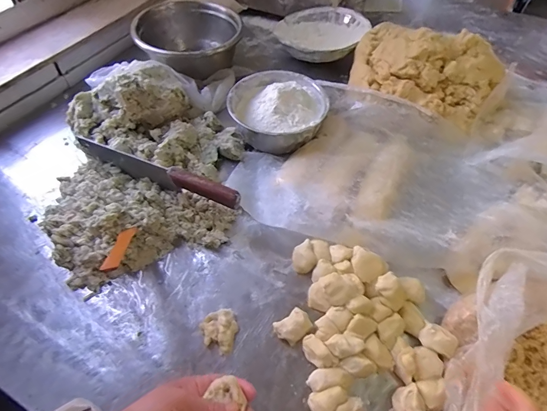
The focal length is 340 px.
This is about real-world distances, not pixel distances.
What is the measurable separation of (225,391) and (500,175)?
1.988ft

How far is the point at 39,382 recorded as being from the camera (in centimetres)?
43.3

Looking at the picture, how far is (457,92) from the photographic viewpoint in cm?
67.1

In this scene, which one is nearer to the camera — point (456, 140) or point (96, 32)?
point (456, 140)

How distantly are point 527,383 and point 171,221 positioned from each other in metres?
0.541

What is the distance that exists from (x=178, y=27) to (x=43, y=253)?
22.88 inches

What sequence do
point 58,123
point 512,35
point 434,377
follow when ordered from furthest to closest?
point 512,35 → point 58,123 → point 434,377

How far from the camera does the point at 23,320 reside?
48.1 centimetres

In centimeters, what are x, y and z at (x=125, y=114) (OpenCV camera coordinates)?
(-27.3, -16.7, 61.9)

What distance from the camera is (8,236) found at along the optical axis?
0.562 meters

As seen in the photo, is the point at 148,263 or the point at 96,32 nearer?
the point at 148,263

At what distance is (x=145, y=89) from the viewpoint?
593 mm

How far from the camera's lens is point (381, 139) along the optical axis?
0.646m

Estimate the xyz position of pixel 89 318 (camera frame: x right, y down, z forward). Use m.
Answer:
(-0.267, 0.164, 0.490)

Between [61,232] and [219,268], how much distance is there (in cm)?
25.7

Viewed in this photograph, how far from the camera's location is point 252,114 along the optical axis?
666 millimetres

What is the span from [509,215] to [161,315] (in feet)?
1.841

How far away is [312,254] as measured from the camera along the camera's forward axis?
0.524 meters

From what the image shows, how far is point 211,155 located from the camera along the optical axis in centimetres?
64.2

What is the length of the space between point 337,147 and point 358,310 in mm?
310

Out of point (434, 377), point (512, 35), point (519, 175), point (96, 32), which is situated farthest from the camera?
point (512, 35)

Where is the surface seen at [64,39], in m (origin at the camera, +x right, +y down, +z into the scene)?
(-0.510, -0.405, 0.822)

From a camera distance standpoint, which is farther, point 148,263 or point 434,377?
point 148,263
